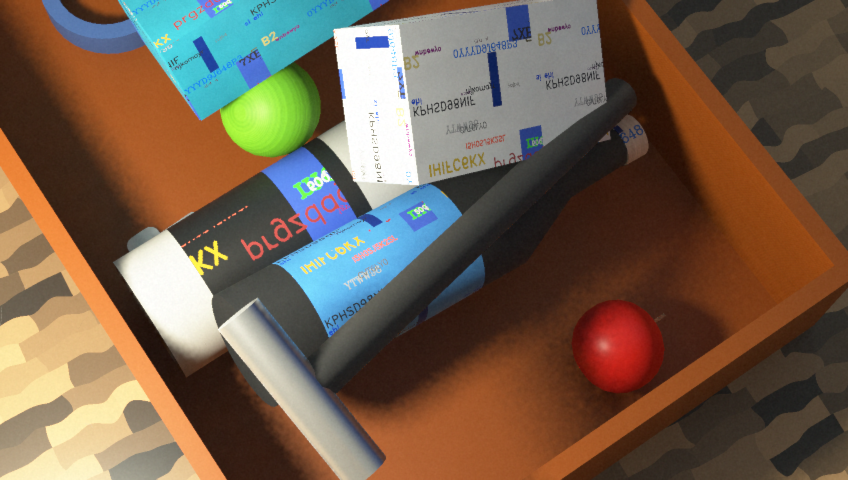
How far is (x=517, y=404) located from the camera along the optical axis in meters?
1.041

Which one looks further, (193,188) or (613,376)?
(193,188)

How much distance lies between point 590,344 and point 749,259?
142mm

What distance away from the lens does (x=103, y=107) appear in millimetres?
1107

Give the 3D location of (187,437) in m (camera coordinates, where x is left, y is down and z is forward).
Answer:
(0.138, 0.115, 0.912)

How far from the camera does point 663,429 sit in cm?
104.0

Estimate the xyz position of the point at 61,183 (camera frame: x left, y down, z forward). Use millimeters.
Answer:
(252, -39, 1087)

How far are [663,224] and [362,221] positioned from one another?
0.793ft

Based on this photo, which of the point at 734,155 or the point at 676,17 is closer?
the point at 734,155

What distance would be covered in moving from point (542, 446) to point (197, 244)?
0.262m

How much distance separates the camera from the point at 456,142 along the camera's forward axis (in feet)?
3.020

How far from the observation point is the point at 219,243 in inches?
38.66

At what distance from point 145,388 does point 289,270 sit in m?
0.109

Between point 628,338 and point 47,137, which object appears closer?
point 628,338

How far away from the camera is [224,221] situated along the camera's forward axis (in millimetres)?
990

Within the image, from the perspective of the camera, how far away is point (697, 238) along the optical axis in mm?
1082

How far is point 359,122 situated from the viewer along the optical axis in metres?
0.936
